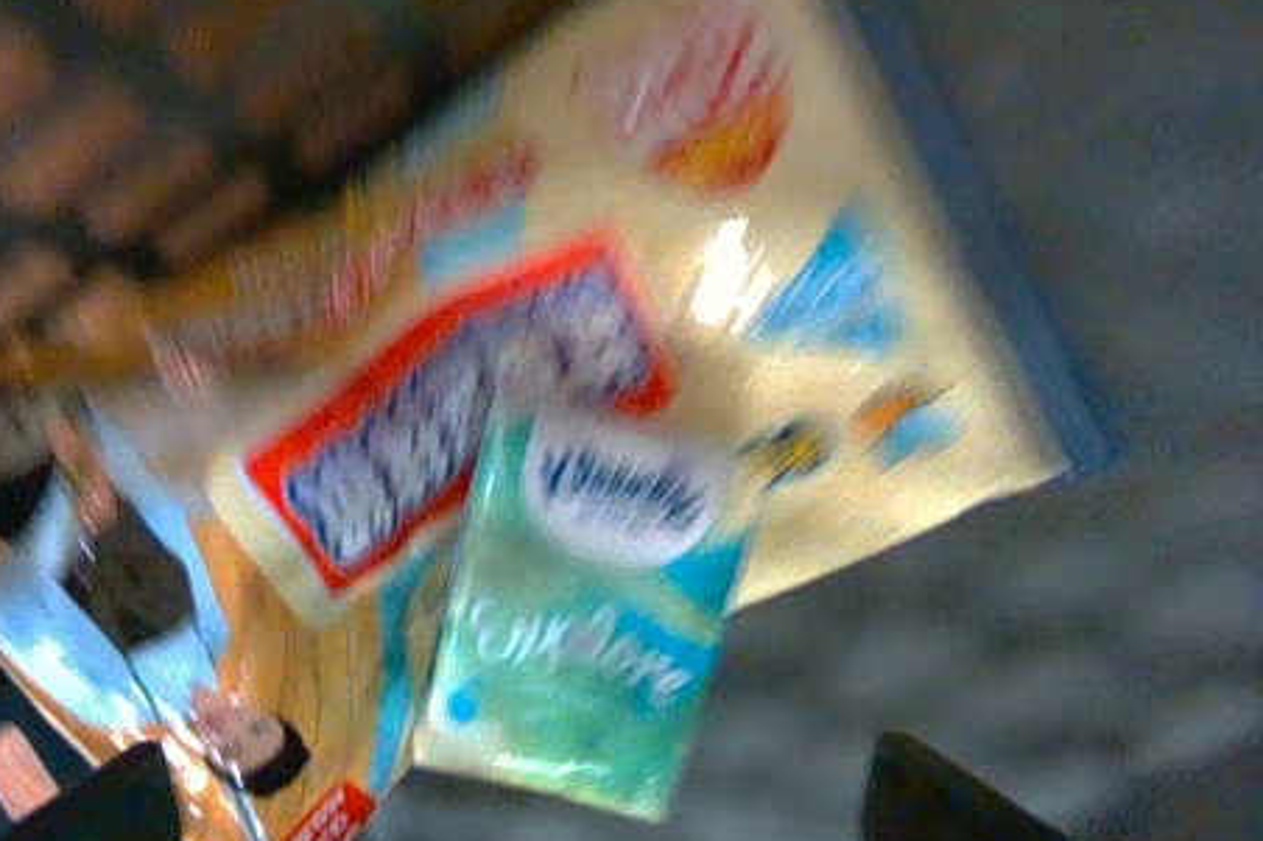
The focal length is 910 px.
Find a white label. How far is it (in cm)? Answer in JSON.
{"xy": [621, 493], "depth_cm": 16.2}
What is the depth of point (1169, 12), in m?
0.183
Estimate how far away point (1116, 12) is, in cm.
18.4
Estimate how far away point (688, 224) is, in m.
0.165
